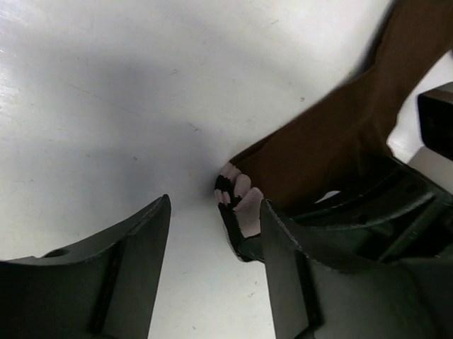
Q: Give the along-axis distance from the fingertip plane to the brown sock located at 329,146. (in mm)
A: approx. 66 millimetres
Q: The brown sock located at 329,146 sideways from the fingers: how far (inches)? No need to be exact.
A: right by 3 inches
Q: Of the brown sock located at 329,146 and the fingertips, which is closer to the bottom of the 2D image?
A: the fingertips
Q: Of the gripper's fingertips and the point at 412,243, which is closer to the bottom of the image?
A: the point at 412,243
